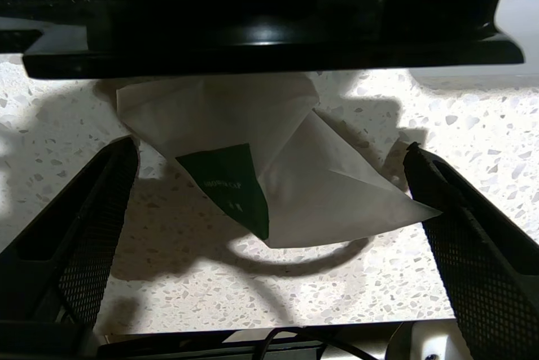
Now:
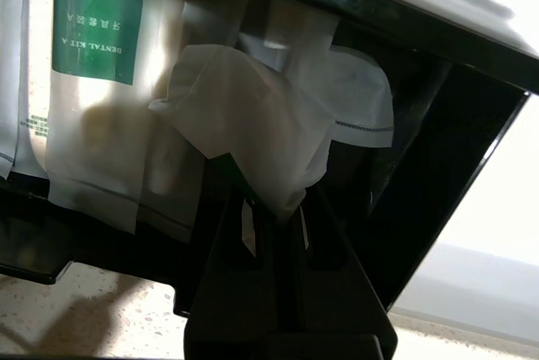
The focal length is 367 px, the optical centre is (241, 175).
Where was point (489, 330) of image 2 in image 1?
out of view
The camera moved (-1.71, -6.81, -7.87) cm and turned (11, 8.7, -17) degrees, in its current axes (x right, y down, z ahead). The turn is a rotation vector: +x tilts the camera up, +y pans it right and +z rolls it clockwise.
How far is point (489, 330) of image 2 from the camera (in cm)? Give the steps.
Same point in image 1: out of view, so can't triangulate
Depth: about 22.4 cm
